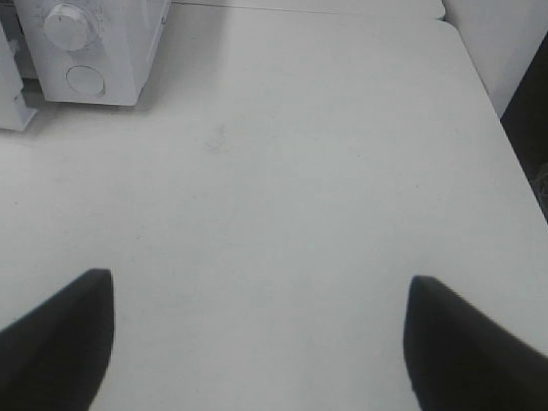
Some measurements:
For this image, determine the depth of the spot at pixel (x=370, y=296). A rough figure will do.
Approximately 41 centimetres
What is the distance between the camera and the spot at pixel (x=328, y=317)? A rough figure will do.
Approximately 39 centimetres
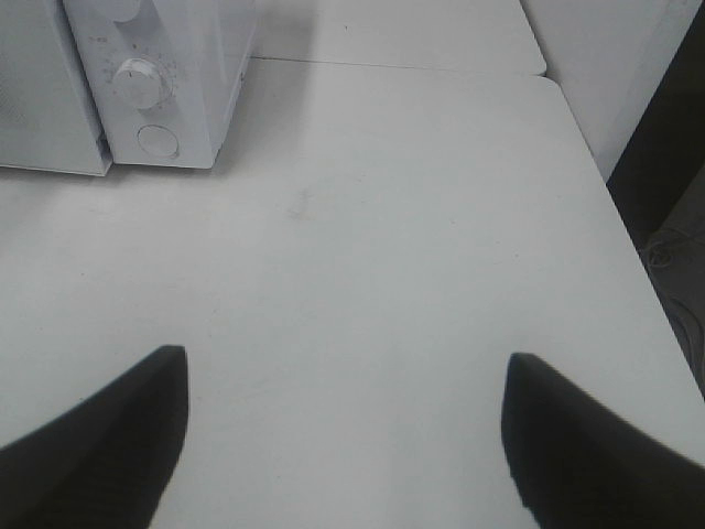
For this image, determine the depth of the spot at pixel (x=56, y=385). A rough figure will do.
Approximately 38 centimetres
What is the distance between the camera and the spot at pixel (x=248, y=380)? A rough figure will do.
Approximately 39 centimetres
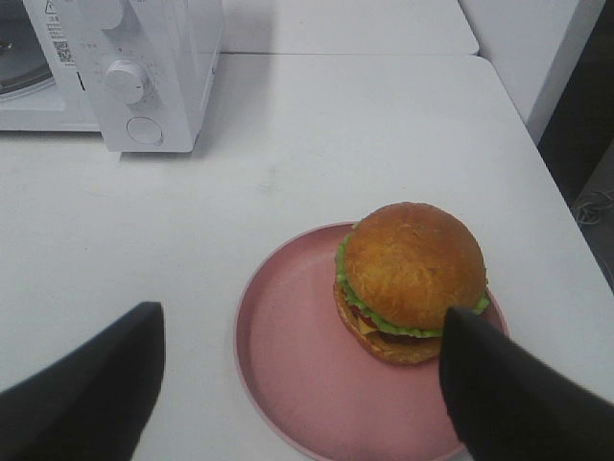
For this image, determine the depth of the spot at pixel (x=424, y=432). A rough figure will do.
Approximately 33 centimetres
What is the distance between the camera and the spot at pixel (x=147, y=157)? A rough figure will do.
Approximately 54 centimetres
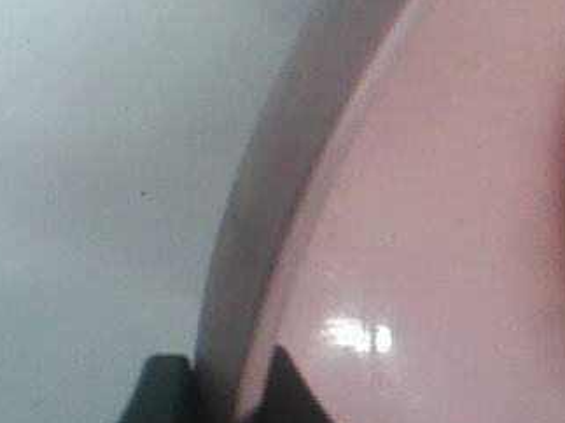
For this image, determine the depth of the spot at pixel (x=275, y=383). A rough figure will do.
Approximately 10 centimetres
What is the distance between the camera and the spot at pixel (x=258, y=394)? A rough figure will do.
Approximately 10 centimetres
